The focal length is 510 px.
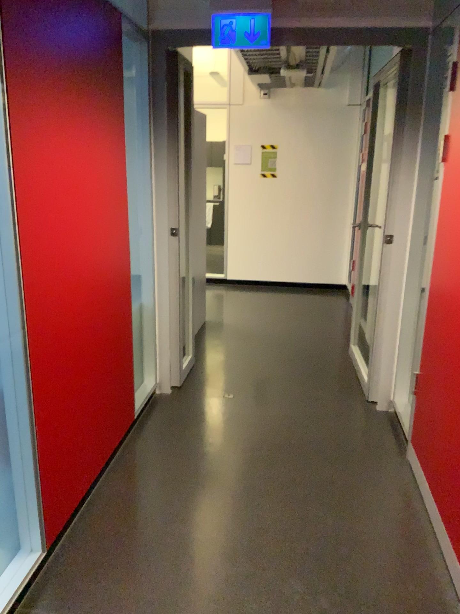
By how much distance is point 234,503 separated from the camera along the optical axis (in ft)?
7.56

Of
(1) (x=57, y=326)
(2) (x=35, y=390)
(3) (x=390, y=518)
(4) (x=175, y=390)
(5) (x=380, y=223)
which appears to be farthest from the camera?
(4) (x=175, y=390)

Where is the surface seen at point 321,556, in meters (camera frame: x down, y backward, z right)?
(1.00, -2.00, 0.36)

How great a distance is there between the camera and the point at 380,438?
9.45 ft

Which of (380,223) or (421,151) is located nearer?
(421,151)

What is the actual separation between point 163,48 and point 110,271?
1400 millimetres

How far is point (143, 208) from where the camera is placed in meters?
2.93

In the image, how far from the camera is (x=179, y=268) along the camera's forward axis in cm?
341

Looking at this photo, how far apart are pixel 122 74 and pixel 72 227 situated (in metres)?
1.06

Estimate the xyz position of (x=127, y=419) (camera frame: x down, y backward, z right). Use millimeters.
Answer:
(653, -2807, -559)

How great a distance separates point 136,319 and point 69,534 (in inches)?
45.0

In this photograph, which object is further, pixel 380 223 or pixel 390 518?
pixel 380 223

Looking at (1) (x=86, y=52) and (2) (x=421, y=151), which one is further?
(2) (x=421, y=151)

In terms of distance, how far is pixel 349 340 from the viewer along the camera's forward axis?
4.14 m

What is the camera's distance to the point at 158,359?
10.3 ft

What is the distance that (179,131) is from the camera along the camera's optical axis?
3148mm

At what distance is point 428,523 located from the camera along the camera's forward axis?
84.8 inches

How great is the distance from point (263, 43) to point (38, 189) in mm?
1758

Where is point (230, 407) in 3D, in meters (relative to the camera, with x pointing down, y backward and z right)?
(0.68, -3.23, 0.01)

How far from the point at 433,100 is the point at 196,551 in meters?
2.48

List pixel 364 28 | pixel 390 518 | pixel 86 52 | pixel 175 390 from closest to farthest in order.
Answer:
1. pixel 86 52
2. pixel 390 518
3. pixel 364 28
4. pixel 175 390

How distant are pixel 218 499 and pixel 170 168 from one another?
190cm

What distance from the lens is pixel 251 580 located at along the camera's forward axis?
1.89m
